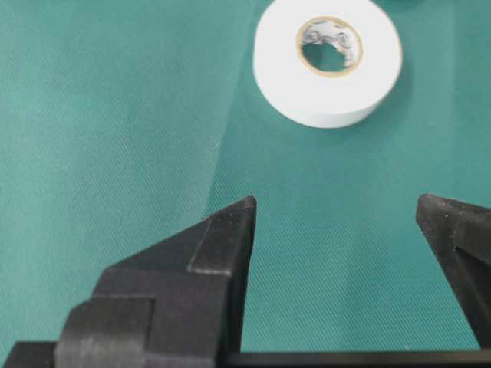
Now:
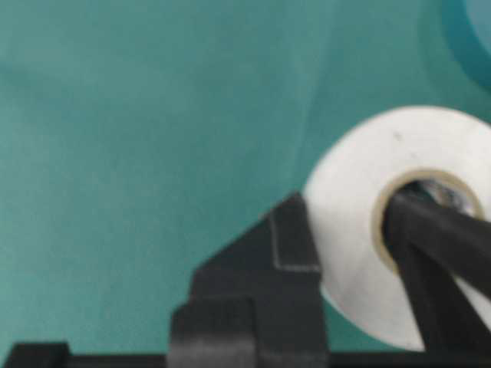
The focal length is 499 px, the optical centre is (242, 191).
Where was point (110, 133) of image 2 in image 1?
[136, 13]
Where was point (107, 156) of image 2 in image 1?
[134, 25]
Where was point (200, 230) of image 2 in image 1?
[196, 67]
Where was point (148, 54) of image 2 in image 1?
out of view
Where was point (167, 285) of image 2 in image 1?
[175, 100]
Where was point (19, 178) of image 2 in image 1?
[76, 38]
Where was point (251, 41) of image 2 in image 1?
out of view
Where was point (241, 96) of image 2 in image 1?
out of view
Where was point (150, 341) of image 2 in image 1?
[164, 133]
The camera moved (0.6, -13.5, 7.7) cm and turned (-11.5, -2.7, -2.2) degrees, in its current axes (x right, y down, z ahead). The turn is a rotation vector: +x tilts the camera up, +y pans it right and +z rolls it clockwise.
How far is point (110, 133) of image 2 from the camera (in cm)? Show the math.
Same point in image 1: (136, 13)
Lens distortion: small
With the camera's turn undone = (136, 13) rotated by (11.5, 2.7, 2.2) degrees = (161, -112)
Parallax in y = -112 - 133 = -245 px
Pixels from centre = -112 - 191 = -303 px
Depth = (focal length * move down - pixels from centre * move ahead) / parallax = (499 * (-13.5) - (-303) * 7.7) / (-245) = (-6736.5 - (-2333.1)) / (-245) = -4403.4 / (-245) = 18.0 cm
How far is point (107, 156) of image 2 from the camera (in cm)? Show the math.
Same point in image 1: (134, 25)
Lens distortion: small
With the camera's turn undone = (134, 25) rotated by (11.5, 2.7, 2.2) degrees = (158, -98)
Parallax in y = -98 - 156 = -254 px
Pixels from centre = -98 - 191 = -289 px
Depth = (focal length * move down - pixels from centre * move ahead) / parallax = (499 * (-13.5) - (-289) * 7.7) / (-254) = (-6736.5 - (-2225.3)) / (-254) = -4511.2 / (-254) = 17.8 cm
